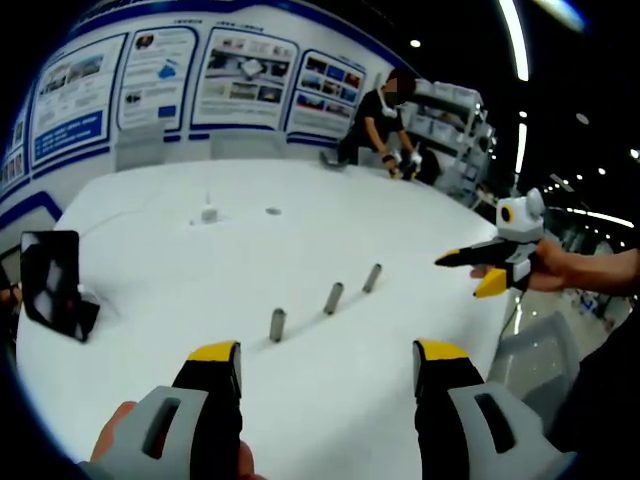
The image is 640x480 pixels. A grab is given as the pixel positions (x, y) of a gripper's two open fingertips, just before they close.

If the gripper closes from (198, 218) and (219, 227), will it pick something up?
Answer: No

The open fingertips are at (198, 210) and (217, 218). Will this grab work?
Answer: Yes

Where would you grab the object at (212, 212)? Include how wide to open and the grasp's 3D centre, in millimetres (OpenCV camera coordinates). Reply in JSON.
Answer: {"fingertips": [[196, 214], [221, 212]], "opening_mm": 55, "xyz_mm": [-245, -67, 405]}

